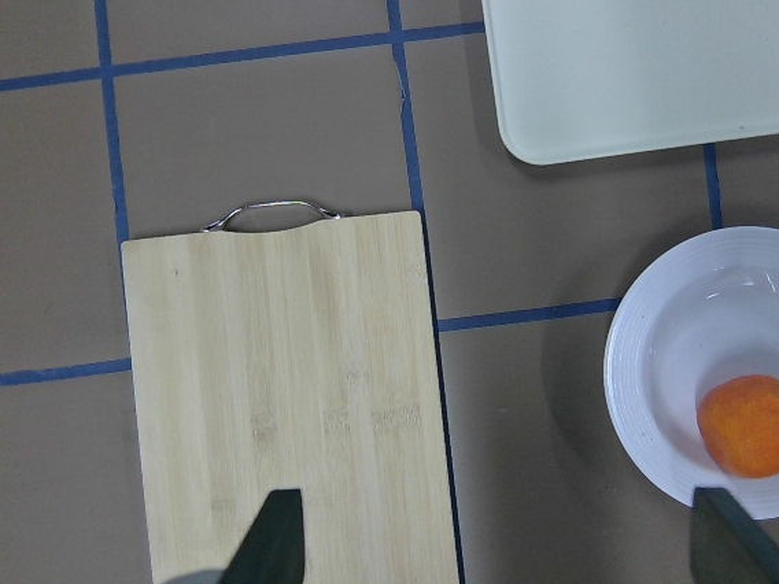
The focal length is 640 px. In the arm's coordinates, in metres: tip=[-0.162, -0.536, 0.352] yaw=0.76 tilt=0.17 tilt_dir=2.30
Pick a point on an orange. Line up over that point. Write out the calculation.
Orange: pixel (754, 424)
Where the gripper would land: (460, 373)
Gap right in the picture ≈ 0.205 m
Gap up in the picture ≈ -0.034 m
Picture right, in the arm's axes = (cos(yaw), sin(yaw)) = (cos(0.76), sin(0.76)) = (0.725, 0.689)
Picture up, in the arm's axes = (-sin(yaw), cos(yaw)) = (-0.689, 0.725)
Move = gap right × picture right + gap up × picture up = 0.205 × (0.725, 0.689) + (-0.034) × (-0.689, 0.725) = (0.172, 0.117) m
New position = tip + move = (-0.162, -0.536) + (0.172, 0.117) = (0.010, -0.419) m
Length of the move = √(0.172² + 0.117²) = 0.208 m
Lined up to begin with (within 0.02 m)? 0.208 ≥ 0.02, so no
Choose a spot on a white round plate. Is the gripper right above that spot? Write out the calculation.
White round plate: pixel (745, 300)
Where the gripper would land: (460, 373)
Gap right in the picture ≈ 0.226 m
Gap up in the picture ≈ 0.053 m
Picture right, in the arm's axes = (cos(yaw), sin(yaw)) = (cos(0.76), sin(0.76)) = (0.725, 0.689)
Picture up, in the arm's axes = (-sin(yaw), cos(yaw)) = (-0.689, 0.725)
Move = gap right × picture right + gap up × picture up = 0.226 × (0.725, 0.689) + 0.053 × (-0.689, 0.725) = (0.127, 0.194) m
New position = tip + move = (-0.162, -0.536) + (0.127, 0.194) = (-0.035, -0.342) m
Length of the move = √(0.127² + 0.194²) = 0.232 m
Lined up (within 0.02 m)? 0.232 ≥ 0.02, so no
